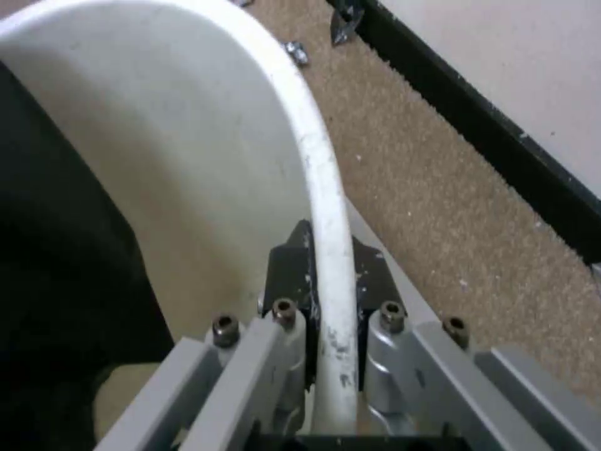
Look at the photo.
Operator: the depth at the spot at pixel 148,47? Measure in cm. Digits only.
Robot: 16.0
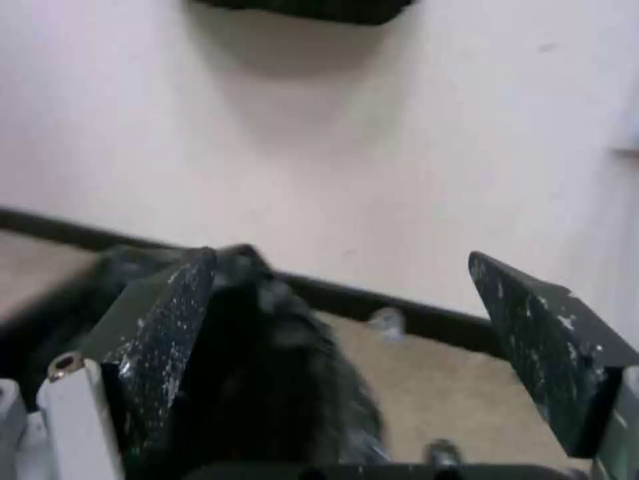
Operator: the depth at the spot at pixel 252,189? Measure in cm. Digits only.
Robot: 55.3
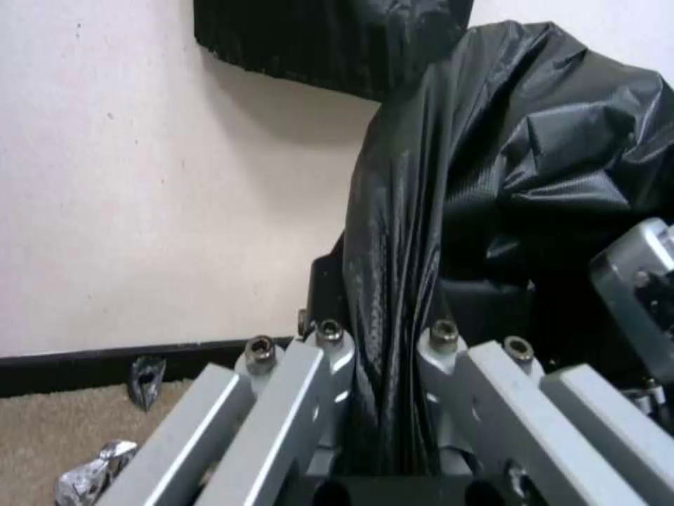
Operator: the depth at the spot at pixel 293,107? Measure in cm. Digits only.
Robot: 43.9
